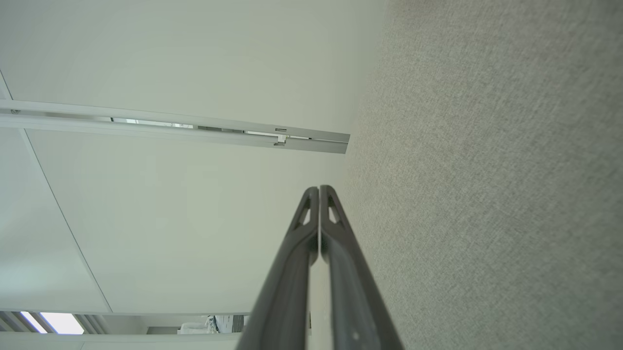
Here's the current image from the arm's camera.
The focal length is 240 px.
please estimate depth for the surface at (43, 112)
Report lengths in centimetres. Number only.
64.0
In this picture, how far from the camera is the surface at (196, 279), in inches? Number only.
44.2
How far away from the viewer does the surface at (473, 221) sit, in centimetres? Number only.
15.7
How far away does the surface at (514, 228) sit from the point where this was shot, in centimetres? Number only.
13.1
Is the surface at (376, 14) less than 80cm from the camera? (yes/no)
Yes.
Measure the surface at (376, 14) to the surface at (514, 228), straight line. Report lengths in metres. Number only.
0.666
